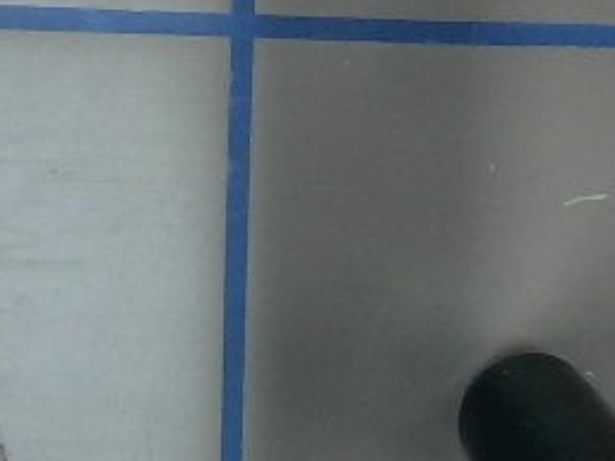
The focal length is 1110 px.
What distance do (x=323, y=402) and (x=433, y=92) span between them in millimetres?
149

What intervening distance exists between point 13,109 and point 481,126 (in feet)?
0.657

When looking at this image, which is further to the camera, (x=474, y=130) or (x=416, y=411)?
(x=416, y=411)

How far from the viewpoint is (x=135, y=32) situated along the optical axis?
46.1 cm

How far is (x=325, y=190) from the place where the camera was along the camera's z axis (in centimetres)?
48.4

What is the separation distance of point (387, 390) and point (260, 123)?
13.6cm

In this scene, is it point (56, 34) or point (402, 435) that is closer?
point (56, 34)

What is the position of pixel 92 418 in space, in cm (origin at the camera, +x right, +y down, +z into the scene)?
(-9.7, 8.4, 50.3)

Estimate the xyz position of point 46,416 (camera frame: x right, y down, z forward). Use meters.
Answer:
(-0.117, 0.083, 0.501)

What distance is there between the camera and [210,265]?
1.604 feet

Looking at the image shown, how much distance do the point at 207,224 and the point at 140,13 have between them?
95mm

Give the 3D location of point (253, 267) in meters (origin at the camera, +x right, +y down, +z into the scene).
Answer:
(-0.024, 0.016, 0.491)

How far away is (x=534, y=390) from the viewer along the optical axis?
1.550 feet

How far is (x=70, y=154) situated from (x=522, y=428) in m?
0.219

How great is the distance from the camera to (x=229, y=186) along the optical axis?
18.92 inches

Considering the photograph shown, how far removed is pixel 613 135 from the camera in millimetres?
487

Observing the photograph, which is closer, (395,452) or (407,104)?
(407,104)

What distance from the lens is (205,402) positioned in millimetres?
505

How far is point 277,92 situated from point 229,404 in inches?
5.65

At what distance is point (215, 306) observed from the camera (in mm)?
494

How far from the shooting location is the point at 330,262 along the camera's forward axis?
493mm
